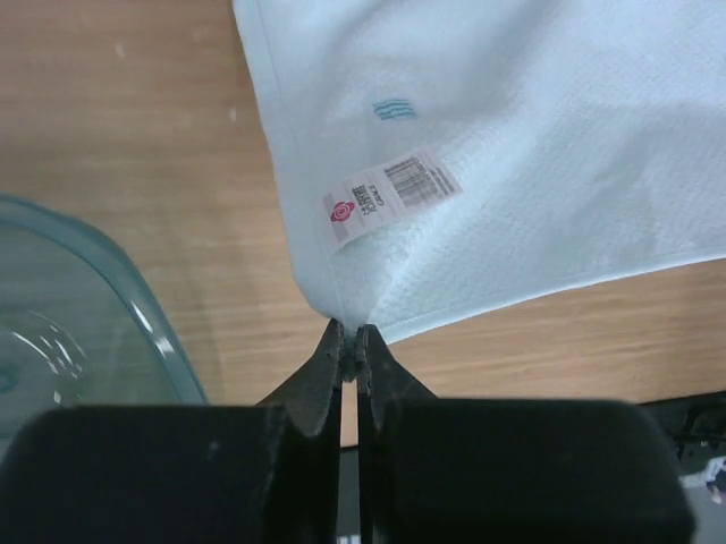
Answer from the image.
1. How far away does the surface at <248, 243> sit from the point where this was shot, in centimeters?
29.2 cm.
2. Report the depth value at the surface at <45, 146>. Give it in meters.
0.246 m.
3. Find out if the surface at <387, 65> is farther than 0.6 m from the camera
No.
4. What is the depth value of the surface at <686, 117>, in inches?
11.2 in.
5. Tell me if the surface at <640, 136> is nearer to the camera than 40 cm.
Yes.
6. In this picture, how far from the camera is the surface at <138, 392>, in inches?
12.4 in.
